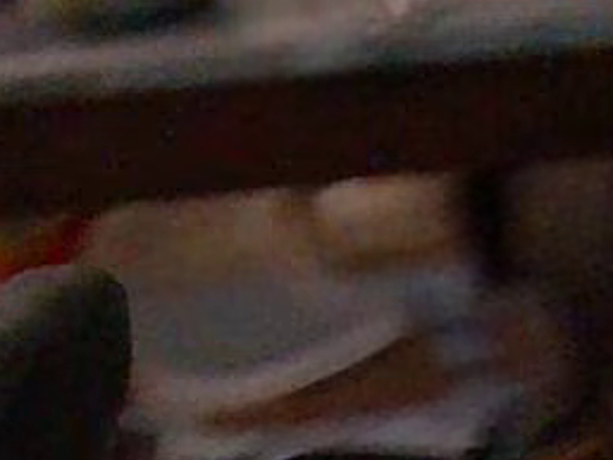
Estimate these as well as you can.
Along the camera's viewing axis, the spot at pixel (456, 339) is 37.3 inches out.
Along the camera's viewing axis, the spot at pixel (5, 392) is 2.8 inches out.
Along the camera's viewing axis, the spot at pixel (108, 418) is 3.8 inches out.
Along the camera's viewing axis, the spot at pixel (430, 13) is 18.9 inches out.
